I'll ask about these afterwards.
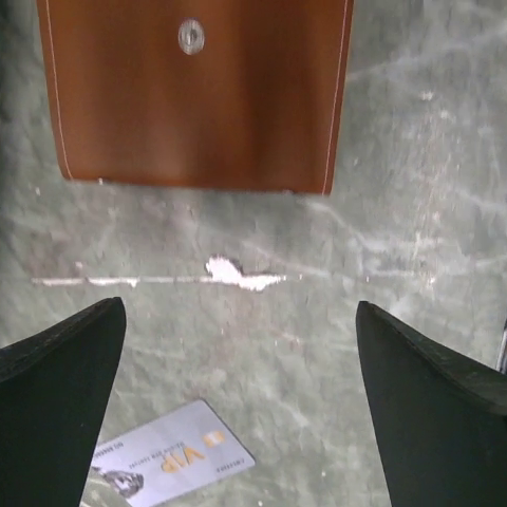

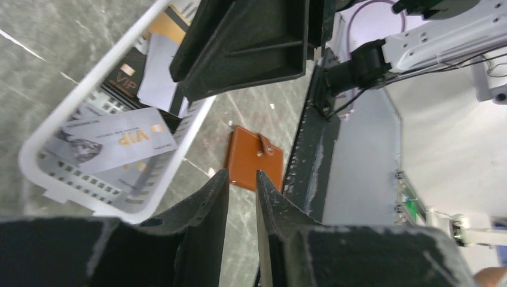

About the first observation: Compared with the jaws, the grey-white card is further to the left in the image.
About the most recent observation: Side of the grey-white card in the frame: left.
